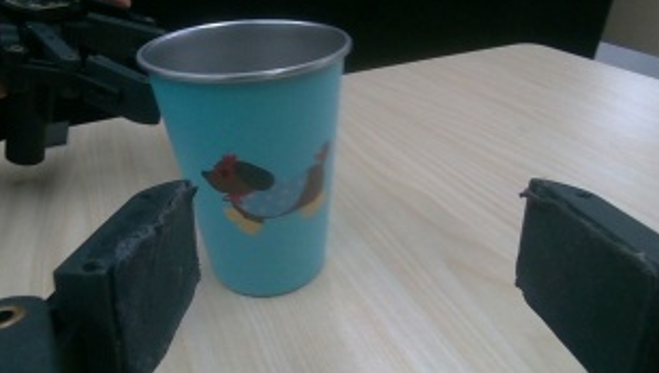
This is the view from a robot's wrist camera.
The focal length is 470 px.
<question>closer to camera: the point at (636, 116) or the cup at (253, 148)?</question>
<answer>cup at (253, 148)</answer>
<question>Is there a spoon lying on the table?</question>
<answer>No, there isn't.</answer>
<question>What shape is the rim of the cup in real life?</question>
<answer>Round, like a circle.</answer>
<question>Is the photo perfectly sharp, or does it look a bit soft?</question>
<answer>The photo looks a bit soft and grainy rather than perfectly sharp.</answer>
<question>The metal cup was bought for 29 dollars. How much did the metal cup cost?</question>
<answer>The metal cup cost 29 dollars.</answer>
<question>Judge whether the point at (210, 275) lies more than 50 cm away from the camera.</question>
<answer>no</answer>
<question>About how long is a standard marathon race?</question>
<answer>A standard marathon is about 42.2 kilometres long.</answer>
